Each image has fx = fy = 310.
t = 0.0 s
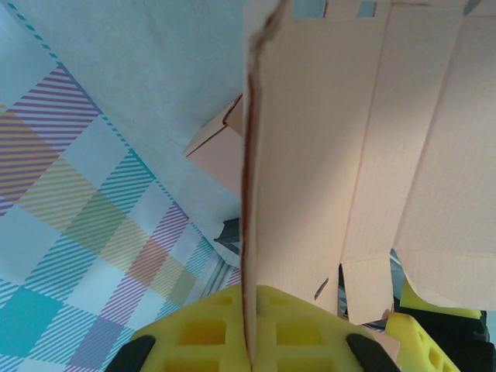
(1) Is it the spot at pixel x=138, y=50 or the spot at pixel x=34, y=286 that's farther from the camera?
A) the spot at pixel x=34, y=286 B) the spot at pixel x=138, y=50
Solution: A)
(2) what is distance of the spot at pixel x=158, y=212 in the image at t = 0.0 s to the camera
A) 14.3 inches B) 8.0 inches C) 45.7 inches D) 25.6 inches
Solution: D)
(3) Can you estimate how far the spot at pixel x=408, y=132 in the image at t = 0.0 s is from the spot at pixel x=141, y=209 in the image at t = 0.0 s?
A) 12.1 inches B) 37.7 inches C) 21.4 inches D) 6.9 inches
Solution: C)
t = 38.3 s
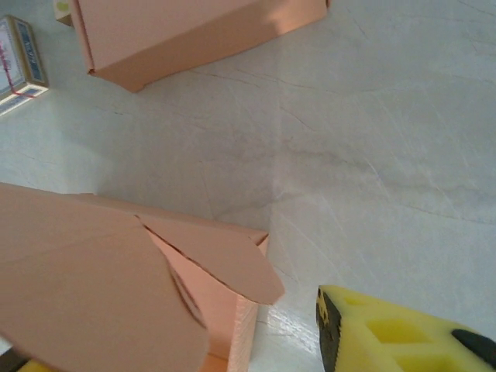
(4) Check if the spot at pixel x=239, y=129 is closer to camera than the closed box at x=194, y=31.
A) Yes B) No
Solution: B)
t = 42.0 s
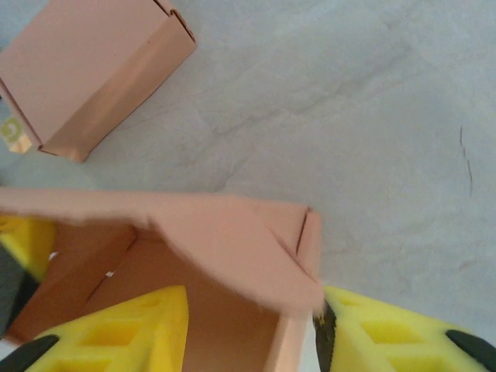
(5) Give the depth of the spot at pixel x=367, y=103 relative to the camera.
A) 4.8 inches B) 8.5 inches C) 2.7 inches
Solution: B)
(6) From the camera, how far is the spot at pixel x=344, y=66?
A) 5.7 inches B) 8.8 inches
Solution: B)
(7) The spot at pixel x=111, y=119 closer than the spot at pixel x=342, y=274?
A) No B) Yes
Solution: A)
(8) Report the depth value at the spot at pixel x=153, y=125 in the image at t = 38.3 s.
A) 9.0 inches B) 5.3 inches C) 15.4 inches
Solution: A)
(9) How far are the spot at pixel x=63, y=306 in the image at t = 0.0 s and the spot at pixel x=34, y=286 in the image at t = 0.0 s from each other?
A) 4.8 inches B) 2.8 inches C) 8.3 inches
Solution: B)
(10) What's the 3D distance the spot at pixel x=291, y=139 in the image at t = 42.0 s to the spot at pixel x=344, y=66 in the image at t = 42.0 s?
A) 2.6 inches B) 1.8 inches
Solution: A)
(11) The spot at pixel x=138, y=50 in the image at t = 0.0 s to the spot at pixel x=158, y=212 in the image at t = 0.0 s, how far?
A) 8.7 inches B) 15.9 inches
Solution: B)
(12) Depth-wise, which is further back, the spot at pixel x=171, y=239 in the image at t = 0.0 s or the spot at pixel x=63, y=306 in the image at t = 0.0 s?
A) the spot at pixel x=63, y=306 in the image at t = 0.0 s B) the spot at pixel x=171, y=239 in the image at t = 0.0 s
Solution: B)
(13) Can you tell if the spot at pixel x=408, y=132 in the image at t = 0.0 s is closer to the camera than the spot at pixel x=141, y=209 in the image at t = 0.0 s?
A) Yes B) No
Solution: A)
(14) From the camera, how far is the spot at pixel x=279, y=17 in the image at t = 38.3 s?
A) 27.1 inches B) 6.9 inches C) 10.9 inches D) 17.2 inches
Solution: B)
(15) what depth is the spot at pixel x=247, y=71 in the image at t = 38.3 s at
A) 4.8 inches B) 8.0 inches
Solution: B)
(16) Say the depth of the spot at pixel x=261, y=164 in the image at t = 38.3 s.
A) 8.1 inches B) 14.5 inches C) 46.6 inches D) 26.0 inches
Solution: A)
